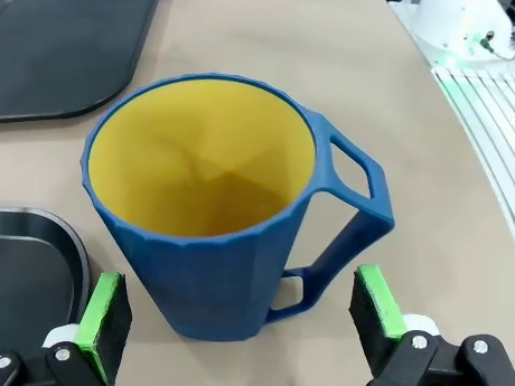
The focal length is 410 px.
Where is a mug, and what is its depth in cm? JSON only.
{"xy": [204, 168], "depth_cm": 18.3}
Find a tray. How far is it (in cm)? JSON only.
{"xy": [59, 54], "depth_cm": 38.9}
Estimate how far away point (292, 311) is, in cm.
19.9
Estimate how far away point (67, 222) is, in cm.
25.2
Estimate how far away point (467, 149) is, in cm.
29.3
